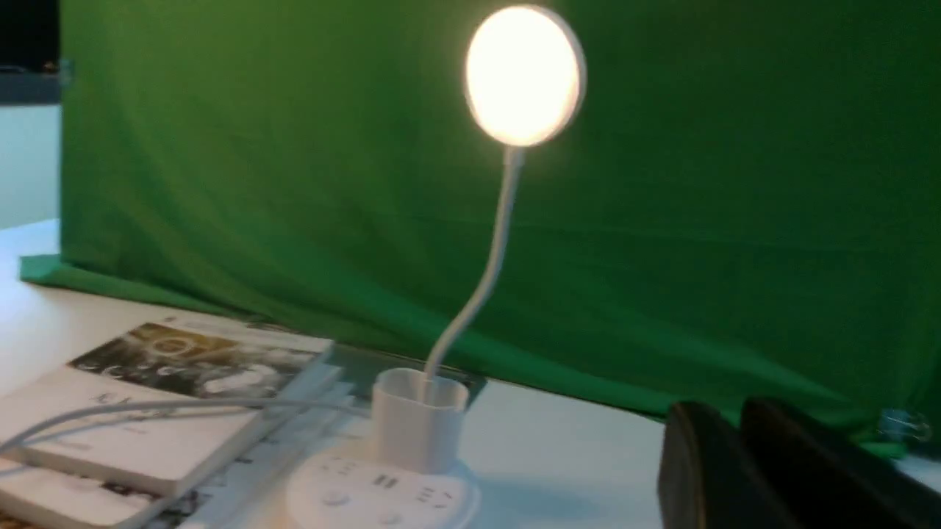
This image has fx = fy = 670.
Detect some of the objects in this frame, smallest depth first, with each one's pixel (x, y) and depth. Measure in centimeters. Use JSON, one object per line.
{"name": "white desk lamp", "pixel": [525, 72], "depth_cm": 42.0}
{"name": "white book", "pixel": [31, 497], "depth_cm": 42.5}
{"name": "white book", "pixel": [170, 360], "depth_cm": 58.8}
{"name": "green cloth", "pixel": [742, 198], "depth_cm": 58.9}

